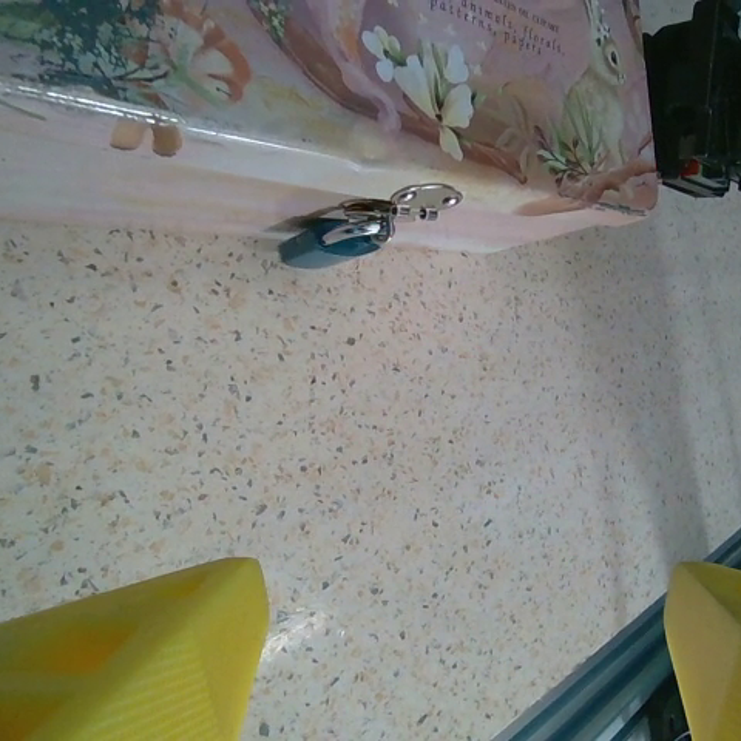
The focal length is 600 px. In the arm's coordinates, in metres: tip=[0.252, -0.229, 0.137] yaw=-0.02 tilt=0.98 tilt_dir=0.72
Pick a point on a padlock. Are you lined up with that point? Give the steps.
Padlock: at (326, 240)
Where the gripper would land if lowered straight down: (159, 518)
Error right in the image: about 0.030 m
Error up in the image: about 0.085 m
Image right, in the arm's axes = (cos(yaw), sin(yaw)) = (cos(-0.02), sin(-0.02)) = (1.000, -0.020)
Image up, in the arm's axes = (-sin(yaw), cos(yaw)) = (0.020, 1.000)
Move = error right * image right + error up * image up = 0.030 * (1.000, -0.020) + 0.085 * (0.020, 1.000) = (0.032, 0.084) m
New position = tip + move = (0.252, -0.229) + (0.032, 0.084) = (0.284, -0.145) m
Distance to move = sqrt(0.032^2 + 0.084^2) = 0.090 m
Lined up (within 0.02 m)? 0.090 >= 0.02, so no
